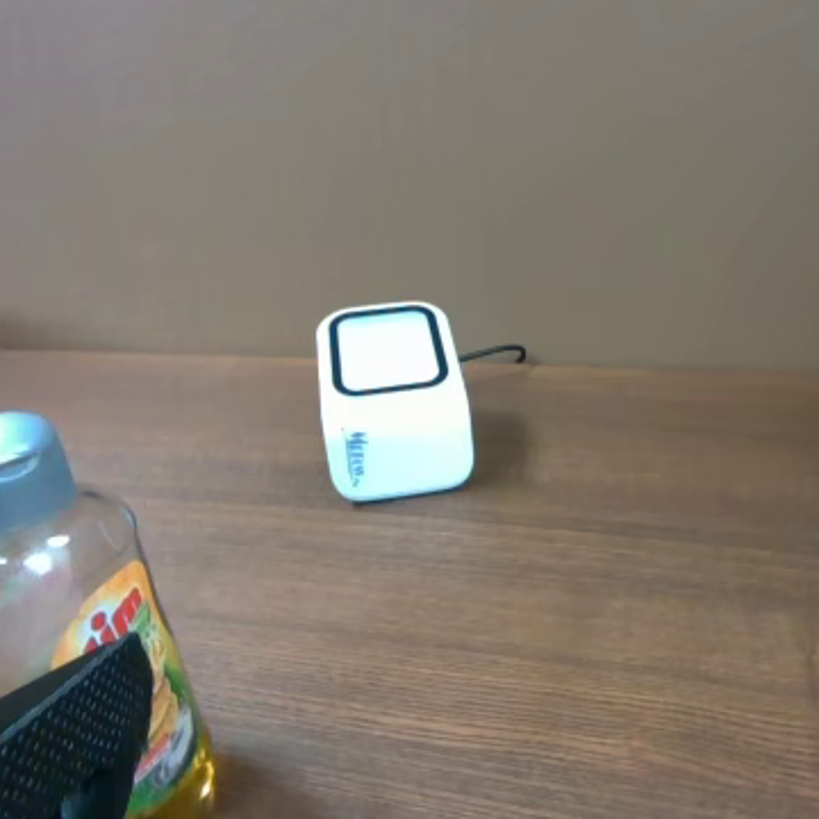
The bottle lies to the gripper's left.
Ignoring sideways offset, the bottle is ahead of the fingertips along the approach axis by 101 mm.
